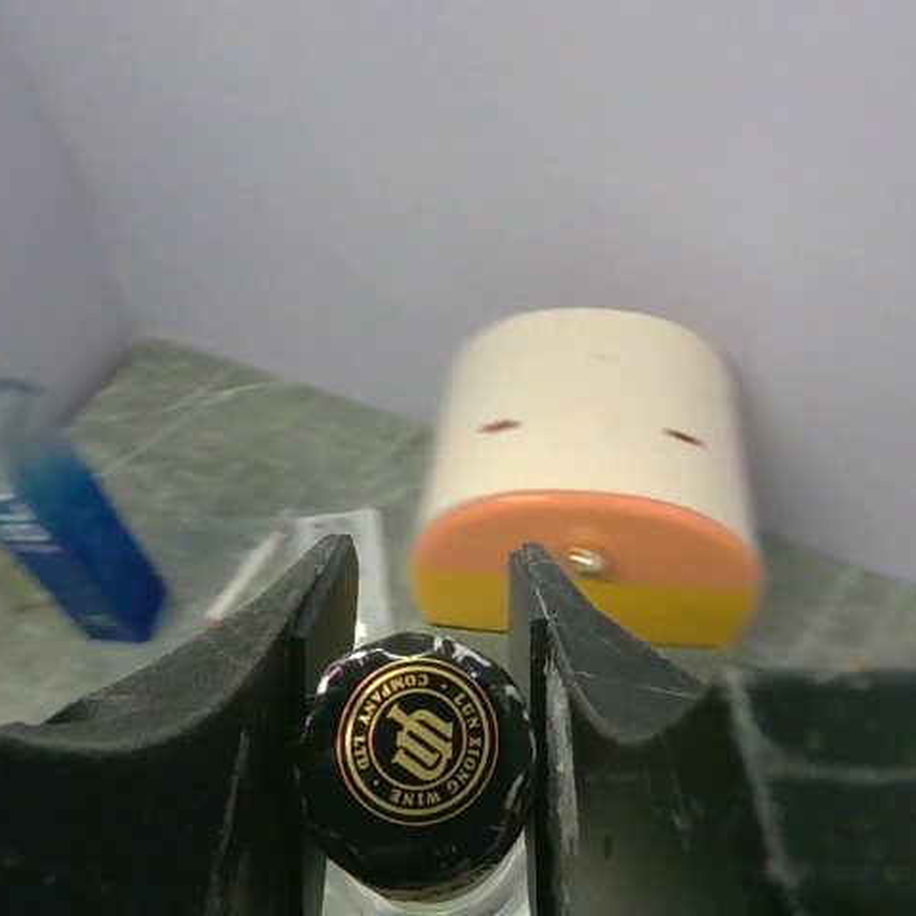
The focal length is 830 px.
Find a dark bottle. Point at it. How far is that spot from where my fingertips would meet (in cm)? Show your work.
Where the fingertips would meet: at (435, 558), depth ≈ 14.9 cm
Dark bottle: at (415, 749), depth ≈ 9.5 cm
Forward = object depth − fingertip depth = 9.5 − 14.9 = -5.4 cm
Right of the fingertips ≈ 0.0 cm
Down from the fingertips ≈ 1.5 cm
Total distance = √(forward² + right² + down²) = √((-5.4)² + 0.0² + 1.5²) = 5.6 cm
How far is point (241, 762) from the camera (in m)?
0.08
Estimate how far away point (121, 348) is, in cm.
95.0
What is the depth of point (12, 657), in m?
0.71
